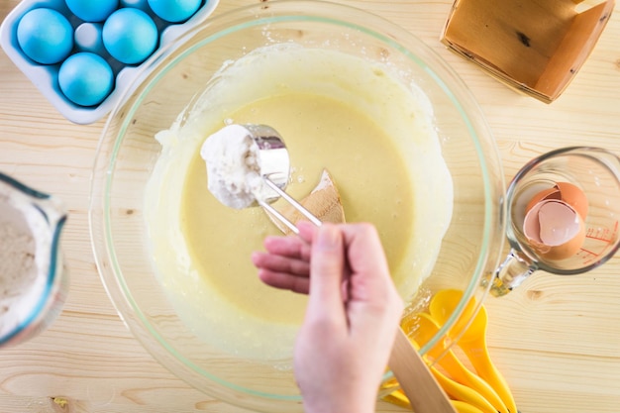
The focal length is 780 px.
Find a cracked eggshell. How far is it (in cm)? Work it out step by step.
Location: (554, 229)
Edge pixels: (531, 208), (577, 251)
Span in pixels = sqrt((577 - 531)^2 + (251 - 208)^2) = 63 px
Real span ≈ 4.5 cm
Distance from the camera = focal length * real span / span in pixels = 780 * 4.5 / 63 = 55.7 cm
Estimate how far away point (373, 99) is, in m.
0.581
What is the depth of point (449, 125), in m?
0.551
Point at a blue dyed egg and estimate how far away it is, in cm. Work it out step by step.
Location: (45, 36)
Edge pixels: (23, 16), (68, 54)
Span in pixels = sqrt((68 - 23)^2 + (54 - 16)^2) = 59 px
Real span ≈ 4.2 cm
Distance from the camera = focal length * real span / span in pixels = 780 * 4.2 / 59 = 55.5 cm
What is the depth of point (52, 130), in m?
0.580
